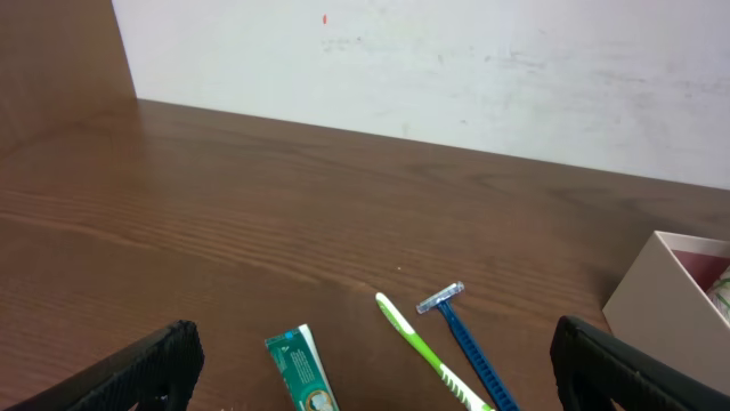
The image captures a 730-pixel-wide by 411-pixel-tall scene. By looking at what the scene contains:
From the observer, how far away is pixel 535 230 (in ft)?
1.41

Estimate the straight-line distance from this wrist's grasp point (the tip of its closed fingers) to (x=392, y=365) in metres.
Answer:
0.20

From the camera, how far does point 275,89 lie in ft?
2.01

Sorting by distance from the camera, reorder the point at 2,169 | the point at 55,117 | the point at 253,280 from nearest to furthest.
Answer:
the point at 253,280 → the point at 2,169 → the point at 55,117

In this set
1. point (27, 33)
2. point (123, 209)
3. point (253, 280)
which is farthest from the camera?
point (27, 33)

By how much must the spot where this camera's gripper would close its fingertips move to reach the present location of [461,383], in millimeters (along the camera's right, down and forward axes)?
(64, 86, 155)

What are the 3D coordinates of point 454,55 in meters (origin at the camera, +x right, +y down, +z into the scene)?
(0.124, -0.217, 0.530)

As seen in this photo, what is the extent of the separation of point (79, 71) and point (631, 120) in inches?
32.49

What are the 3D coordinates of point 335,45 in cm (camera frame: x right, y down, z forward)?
(-4.8, -24.2, 55.4)

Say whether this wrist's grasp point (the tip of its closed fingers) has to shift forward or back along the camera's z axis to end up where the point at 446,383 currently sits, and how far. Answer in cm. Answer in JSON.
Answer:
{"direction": "forward", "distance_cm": 16.5}

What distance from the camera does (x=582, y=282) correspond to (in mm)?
362

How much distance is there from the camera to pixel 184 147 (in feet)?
1.73

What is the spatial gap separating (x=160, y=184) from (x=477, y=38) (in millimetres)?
458

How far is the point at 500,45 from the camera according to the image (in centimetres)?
51.2

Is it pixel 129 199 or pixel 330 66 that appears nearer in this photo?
pixel 129 199

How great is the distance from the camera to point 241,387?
0.25 meters

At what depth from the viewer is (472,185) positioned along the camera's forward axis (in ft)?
1.65

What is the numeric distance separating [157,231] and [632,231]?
0.54 meters

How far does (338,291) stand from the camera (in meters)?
0.33

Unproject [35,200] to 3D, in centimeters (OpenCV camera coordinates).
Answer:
(-36.2, -0.7, 40.0)

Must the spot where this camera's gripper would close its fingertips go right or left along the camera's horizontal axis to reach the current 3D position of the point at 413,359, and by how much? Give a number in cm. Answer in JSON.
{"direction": "right", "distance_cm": 3.5}

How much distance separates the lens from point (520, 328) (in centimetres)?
30.8

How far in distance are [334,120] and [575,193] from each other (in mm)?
382

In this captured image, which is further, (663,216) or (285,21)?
(285,21)

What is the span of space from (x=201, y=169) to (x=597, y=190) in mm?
546

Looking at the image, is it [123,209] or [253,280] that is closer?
[253,280]

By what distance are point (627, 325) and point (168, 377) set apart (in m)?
0.33
